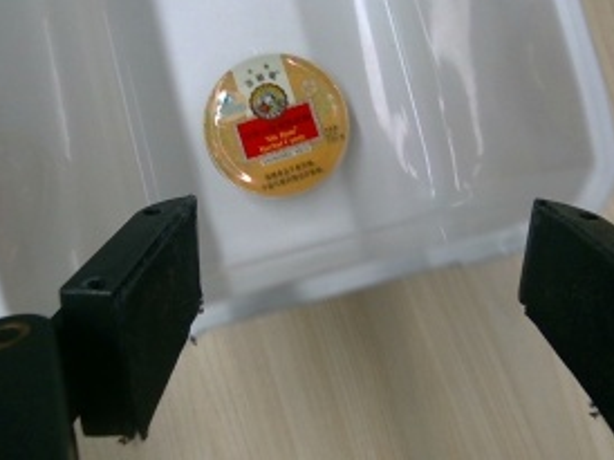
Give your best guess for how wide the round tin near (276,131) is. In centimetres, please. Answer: 6.9 centimetres
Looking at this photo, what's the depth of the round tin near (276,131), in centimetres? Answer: 23.6 centimetres
